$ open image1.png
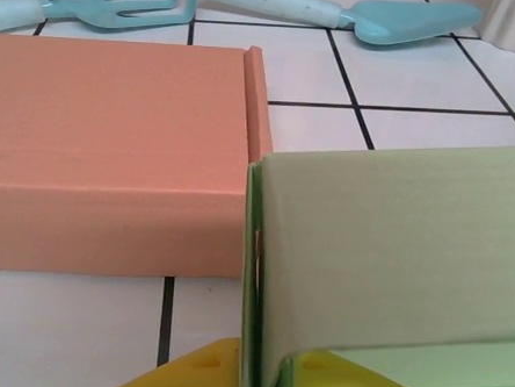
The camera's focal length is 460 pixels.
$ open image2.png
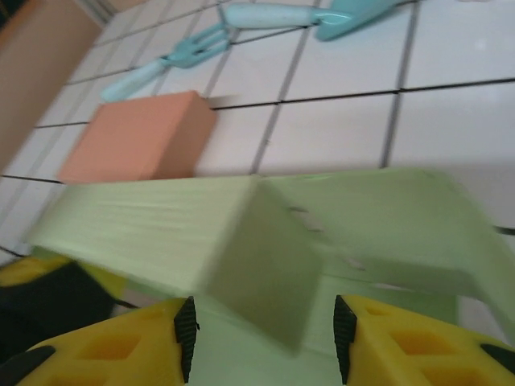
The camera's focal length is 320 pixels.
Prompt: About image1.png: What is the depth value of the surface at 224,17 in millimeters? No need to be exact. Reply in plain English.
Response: It's roughly 337 mm from the lens.

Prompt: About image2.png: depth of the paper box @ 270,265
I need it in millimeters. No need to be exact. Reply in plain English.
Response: I'd say 104 mm.

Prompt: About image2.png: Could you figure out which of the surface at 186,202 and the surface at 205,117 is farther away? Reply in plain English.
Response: The farther one is the surface at 205,117.

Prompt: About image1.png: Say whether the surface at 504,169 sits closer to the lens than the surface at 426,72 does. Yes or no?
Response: yes

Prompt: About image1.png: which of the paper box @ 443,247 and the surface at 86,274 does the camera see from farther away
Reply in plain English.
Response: The surface at 86,274 is the more distant one.

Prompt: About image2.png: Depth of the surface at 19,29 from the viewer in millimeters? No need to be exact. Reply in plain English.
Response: The depth is 593 mm.

